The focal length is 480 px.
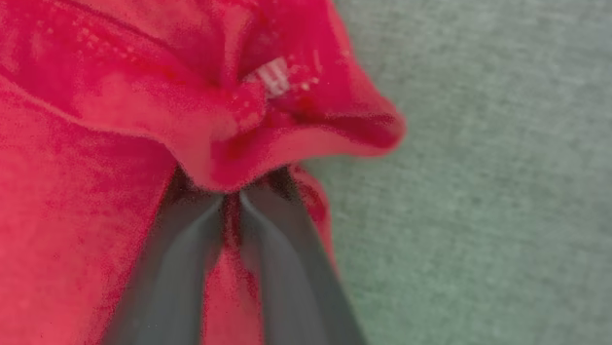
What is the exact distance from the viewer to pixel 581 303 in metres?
0.101

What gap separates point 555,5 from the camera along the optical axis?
0.249 ft

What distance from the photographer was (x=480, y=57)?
0.077 meters

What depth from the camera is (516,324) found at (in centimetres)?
10.1

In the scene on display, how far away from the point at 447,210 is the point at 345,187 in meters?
0.017

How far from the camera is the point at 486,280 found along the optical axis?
95 millimetres

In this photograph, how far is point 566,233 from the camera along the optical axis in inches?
3.68

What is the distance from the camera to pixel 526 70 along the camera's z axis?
7.9cm

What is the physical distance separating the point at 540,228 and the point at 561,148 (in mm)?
15

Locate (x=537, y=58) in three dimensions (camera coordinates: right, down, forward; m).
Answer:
(0.036, -0.018, 0.079)

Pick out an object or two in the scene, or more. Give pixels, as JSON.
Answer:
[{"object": "garment", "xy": [273, 114]}]

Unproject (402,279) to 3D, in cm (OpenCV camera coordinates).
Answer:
(1.7, 1.8, 9.2)

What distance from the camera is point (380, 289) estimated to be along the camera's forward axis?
0.304ft

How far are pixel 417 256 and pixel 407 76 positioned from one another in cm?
3.3

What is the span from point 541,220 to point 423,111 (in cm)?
3.0
